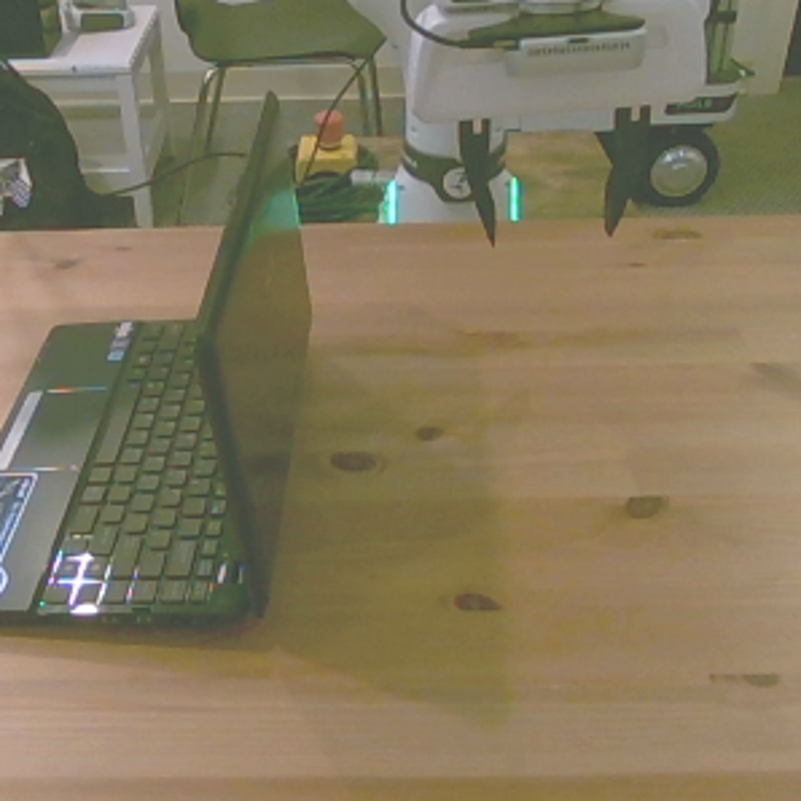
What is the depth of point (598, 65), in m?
0.693
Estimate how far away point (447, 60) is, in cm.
69.3
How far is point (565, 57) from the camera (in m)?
0.691
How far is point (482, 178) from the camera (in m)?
0.738
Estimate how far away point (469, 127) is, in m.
0.721
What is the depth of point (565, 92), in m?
0.702
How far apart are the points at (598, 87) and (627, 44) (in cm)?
3.2
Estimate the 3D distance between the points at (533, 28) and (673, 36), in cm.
9.3
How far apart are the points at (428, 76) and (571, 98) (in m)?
0.097
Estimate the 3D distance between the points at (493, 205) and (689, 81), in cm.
15.2
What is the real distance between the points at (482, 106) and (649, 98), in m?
0.111
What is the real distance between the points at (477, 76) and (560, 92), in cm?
5.7
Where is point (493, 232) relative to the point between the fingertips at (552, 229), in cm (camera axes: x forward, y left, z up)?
-1.1, 4.5, -0.3
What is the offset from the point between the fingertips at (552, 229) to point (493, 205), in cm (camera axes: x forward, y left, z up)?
-2.0, 4.7, 1.6
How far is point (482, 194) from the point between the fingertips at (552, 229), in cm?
6.4
